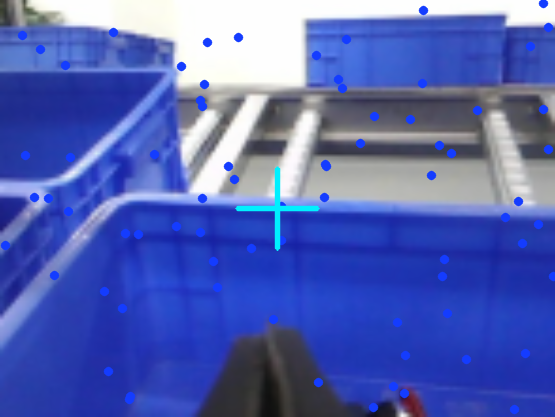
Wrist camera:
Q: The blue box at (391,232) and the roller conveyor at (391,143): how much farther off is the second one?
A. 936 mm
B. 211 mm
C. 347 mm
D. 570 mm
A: D. 570 mm
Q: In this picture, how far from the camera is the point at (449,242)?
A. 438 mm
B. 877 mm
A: A. 438 mm
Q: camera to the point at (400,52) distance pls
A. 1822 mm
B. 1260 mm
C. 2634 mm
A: B. 1260 mm
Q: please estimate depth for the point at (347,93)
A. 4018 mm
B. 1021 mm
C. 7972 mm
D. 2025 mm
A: B. 1021 mm
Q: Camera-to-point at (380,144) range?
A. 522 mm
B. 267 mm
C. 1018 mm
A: C. 1018 mm
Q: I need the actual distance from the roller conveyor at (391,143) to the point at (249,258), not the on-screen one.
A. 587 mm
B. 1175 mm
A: A. 587 mm
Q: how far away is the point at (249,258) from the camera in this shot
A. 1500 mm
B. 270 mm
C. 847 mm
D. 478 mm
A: D. 478 mm
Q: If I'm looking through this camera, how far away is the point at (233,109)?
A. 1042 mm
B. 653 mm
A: A. 1042 mm
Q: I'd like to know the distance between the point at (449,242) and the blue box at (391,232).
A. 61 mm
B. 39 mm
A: B. 39 mm
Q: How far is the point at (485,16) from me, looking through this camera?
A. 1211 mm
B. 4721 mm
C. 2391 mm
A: A. 1211 mm
